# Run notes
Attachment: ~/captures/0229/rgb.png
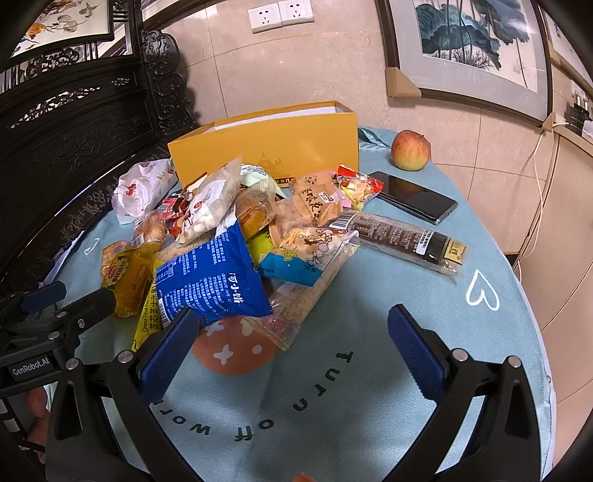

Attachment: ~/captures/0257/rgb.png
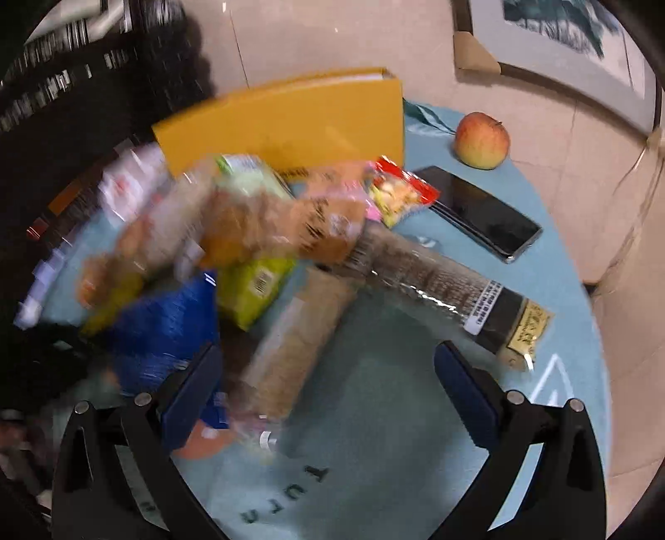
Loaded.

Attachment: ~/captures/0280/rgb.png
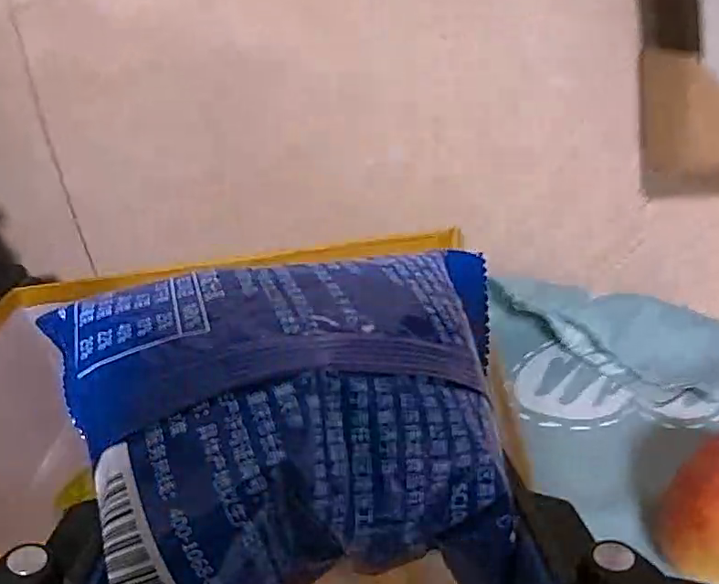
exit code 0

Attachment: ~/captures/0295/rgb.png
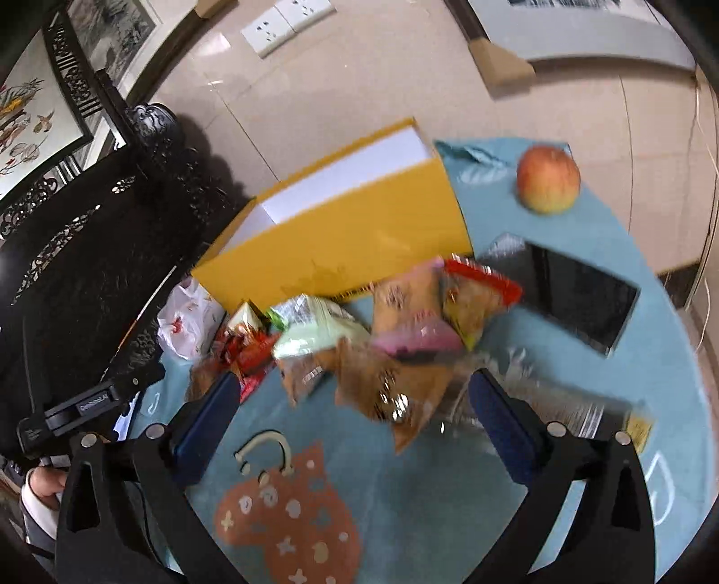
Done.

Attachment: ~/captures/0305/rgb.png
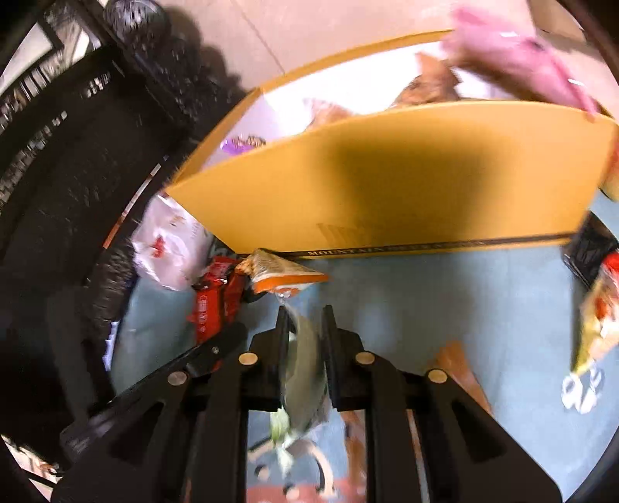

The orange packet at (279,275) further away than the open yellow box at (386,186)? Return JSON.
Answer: {"answer": true}
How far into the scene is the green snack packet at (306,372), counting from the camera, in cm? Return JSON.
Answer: {"answer_cm": 10.1}
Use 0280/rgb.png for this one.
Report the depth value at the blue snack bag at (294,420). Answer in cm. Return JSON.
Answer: {"answer_cm": 8.1}
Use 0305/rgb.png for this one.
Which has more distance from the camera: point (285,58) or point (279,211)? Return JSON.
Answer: {"answer": "point (285,58)"}
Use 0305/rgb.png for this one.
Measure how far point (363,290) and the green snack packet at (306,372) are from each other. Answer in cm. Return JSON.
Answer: {"answer_cm": 8.8}
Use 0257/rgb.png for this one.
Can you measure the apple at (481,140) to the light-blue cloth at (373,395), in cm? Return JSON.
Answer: {"answer_cm": 30.1}
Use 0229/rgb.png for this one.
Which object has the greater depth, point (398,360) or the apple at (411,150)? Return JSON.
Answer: {"answer": "apple at (411,150)"}
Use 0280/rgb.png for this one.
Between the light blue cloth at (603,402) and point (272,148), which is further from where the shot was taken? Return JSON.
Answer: {"answer": "point (272,148)"}
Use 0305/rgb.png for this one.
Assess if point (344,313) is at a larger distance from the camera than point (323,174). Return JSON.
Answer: {"answer": true}
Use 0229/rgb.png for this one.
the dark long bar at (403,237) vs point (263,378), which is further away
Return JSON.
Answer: {"answer": "dark long bar at (403,237)"}
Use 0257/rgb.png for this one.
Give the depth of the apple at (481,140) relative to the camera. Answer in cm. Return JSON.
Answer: {"answer_cm": 24.1}
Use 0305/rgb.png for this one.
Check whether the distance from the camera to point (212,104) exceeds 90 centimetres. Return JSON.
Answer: {"answer": false}
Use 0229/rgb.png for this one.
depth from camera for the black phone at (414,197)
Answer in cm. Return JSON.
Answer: {"answer_cm": 28.5}
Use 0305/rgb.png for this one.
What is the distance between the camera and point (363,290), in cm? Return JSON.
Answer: {"answer_cm": 17.2}
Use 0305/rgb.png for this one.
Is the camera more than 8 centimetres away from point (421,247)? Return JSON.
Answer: {"answer": true}
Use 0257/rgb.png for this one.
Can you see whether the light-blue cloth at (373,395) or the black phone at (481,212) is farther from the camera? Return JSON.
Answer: {"answer": "black phone"}
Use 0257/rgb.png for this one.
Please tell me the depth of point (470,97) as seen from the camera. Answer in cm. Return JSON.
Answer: {"answer_cm": 38.6}
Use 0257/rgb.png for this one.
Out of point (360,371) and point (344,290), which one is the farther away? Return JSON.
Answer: {"answer": "point (344,290)"}
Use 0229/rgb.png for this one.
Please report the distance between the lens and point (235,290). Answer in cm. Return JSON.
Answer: {"answer_cm": 17.1}
